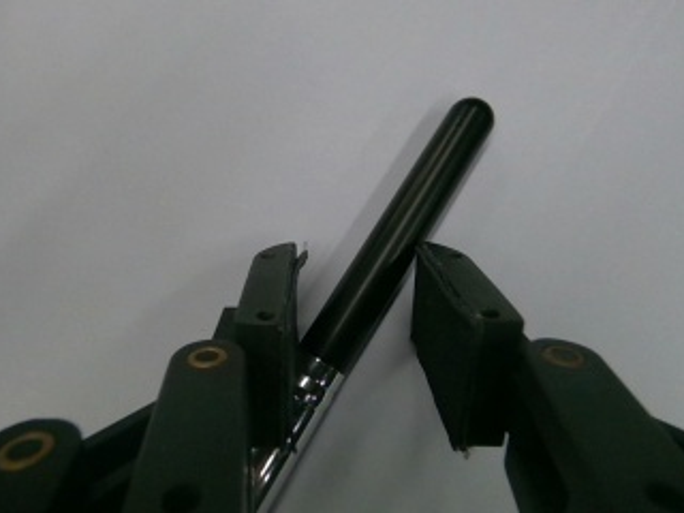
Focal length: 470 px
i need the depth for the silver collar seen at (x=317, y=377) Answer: Roughly 3.7 inches from the viewpoint.
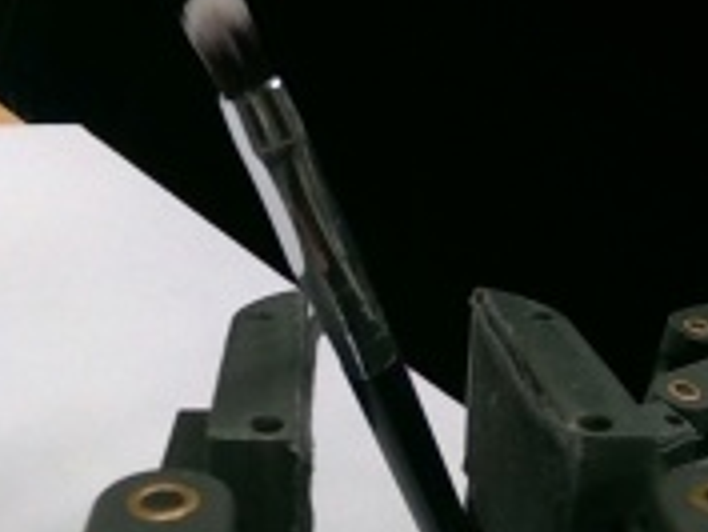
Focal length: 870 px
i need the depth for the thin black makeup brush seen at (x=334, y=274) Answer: Roughly 3.5 inches from the viewpoint.
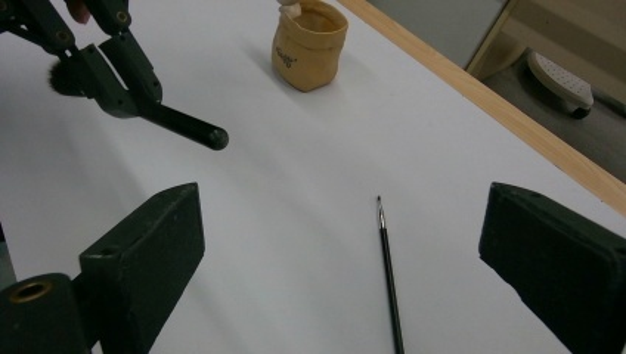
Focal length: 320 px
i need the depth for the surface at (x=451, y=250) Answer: Roughly 11.4 inches from the viewpoint.
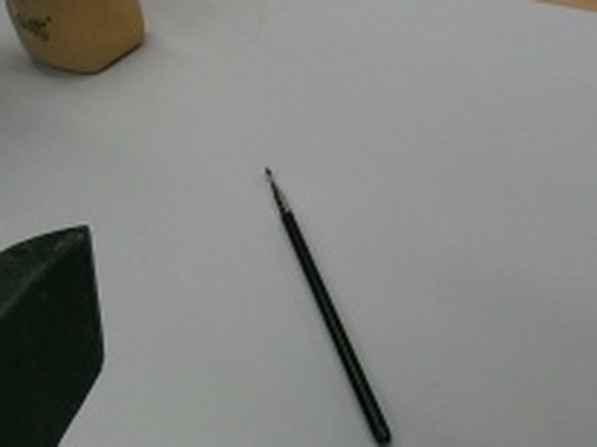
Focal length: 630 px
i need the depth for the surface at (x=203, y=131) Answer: Roughly 13.5 inches from the viewpoint.
